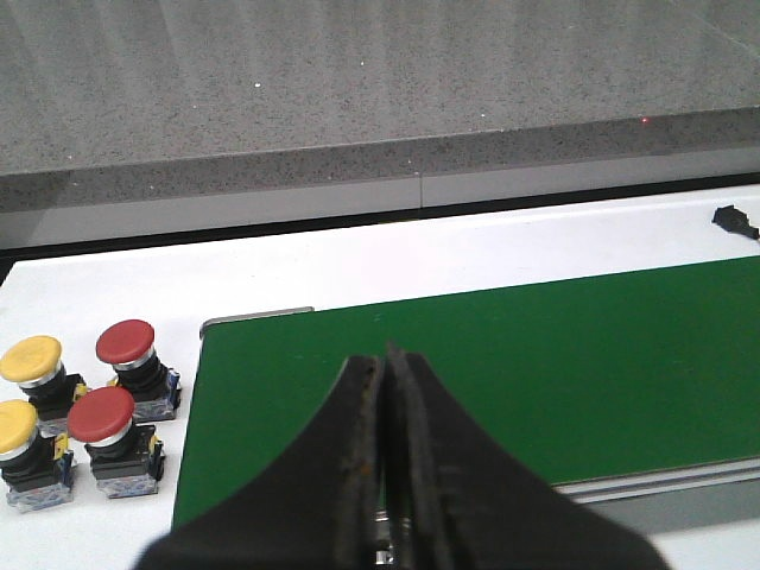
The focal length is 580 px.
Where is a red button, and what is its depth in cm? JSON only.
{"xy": [125, 341], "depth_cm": 39.1}
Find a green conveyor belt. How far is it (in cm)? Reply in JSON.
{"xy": [626, 373], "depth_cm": 35.3}
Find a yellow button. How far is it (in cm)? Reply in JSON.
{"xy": [32, 359], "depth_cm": 38.3}
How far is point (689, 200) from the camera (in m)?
0.597
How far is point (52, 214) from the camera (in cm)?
56.4
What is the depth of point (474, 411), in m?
0.341
